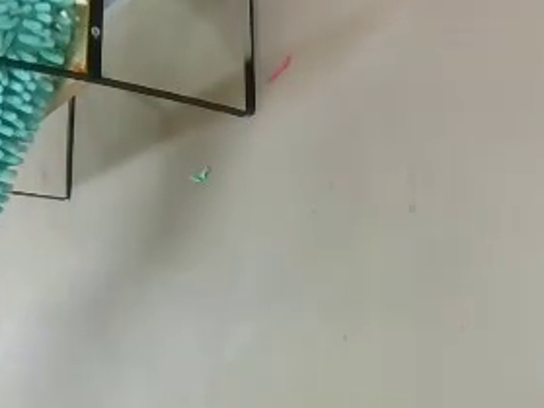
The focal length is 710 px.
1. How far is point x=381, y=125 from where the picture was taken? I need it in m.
0.504 m
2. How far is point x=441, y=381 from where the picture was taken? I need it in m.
0.432 m
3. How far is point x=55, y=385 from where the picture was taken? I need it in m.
0.894 m
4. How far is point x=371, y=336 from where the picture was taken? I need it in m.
0.484 m
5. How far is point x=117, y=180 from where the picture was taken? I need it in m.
0.809 m
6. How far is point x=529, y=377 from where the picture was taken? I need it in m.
0.382 m
